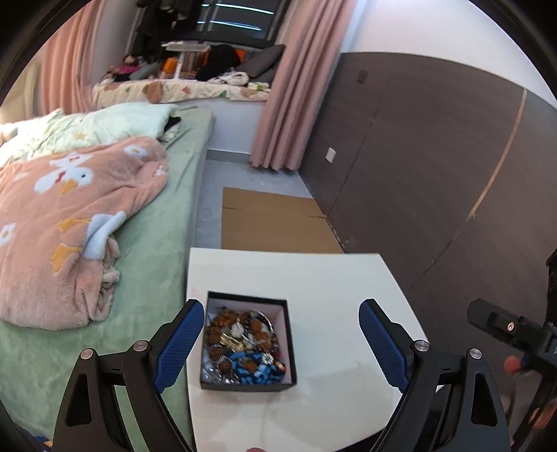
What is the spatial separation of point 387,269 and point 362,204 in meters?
0.671

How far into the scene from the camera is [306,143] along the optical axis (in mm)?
1599

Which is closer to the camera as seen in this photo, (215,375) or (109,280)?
(215,375)

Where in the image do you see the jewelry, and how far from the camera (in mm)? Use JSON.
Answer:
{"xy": [244, 342], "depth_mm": 246}

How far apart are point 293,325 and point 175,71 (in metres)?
1.841

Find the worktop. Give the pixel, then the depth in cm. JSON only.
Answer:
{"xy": [323, 410], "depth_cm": 21.6}

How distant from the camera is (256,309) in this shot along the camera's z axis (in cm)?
27.8

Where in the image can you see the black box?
[247, 382]

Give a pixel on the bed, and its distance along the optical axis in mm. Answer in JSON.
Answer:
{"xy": [156, 243], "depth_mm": 348}

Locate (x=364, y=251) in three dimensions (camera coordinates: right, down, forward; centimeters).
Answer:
(43.1, 5.0, 103.5)

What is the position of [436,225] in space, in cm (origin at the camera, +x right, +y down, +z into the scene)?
(58.1, -6.1, 64.5)

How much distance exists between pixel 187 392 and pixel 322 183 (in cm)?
146.7

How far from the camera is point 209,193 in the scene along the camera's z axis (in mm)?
1282

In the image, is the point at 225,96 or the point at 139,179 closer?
the point at 139,179

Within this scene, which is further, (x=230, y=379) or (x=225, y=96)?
(x=225, y=96)

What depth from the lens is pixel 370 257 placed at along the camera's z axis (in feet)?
1.597

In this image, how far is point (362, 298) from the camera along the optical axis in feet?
1.274

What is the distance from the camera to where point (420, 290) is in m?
0.695

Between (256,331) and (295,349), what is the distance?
67mm

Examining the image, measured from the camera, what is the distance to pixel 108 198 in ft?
1.040

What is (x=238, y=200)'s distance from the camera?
1.307 m
